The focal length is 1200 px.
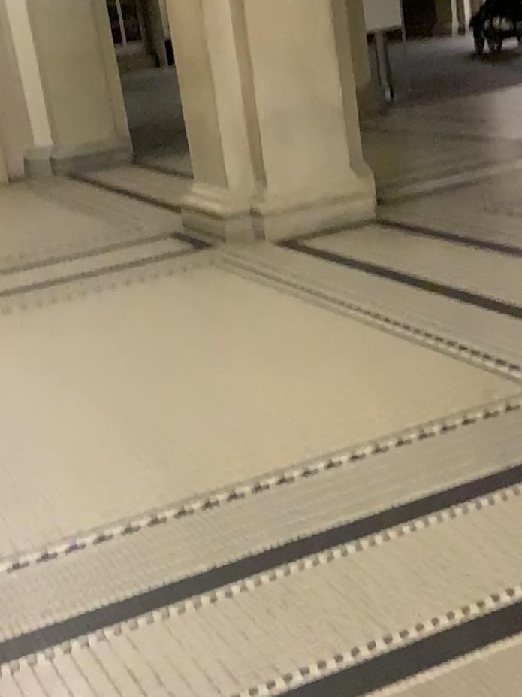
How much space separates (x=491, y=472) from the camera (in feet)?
10.9

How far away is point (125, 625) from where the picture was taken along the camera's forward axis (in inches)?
110

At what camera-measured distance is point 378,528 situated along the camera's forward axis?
10.1 feet

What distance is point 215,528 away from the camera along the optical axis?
3.23m

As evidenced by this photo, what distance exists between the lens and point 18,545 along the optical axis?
3.31 meters

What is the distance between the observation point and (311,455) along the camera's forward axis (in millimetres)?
3630

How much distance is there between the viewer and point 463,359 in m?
4.28

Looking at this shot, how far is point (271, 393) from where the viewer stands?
422cm
